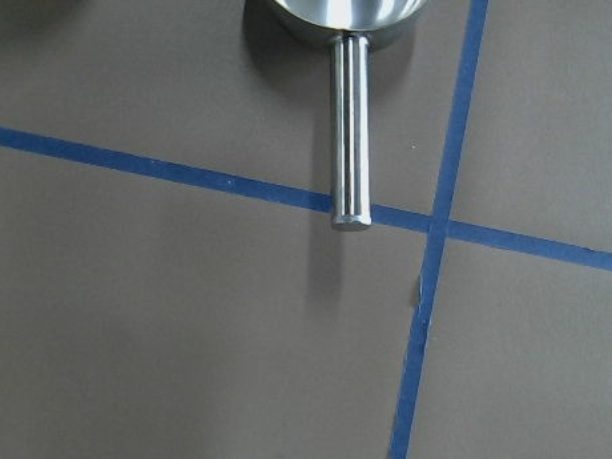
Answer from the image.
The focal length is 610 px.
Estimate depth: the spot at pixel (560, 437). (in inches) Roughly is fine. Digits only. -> 13
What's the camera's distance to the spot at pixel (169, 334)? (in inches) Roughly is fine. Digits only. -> 13
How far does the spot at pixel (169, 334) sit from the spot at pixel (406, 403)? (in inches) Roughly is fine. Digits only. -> 5
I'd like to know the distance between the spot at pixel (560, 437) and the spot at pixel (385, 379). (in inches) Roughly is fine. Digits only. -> 4
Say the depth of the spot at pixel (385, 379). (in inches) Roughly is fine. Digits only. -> 13
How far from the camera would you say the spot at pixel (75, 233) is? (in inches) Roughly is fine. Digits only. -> 13
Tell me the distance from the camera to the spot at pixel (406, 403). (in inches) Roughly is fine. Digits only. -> 13
